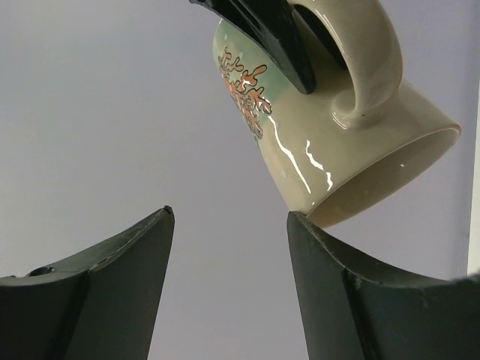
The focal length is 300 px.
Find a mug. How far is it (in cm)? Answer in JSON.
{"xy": [340, 146], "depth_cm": 12.4}
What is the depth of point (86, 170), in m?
0.478
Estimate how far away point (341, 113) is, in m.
0.124
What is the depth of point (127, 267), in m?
0.091
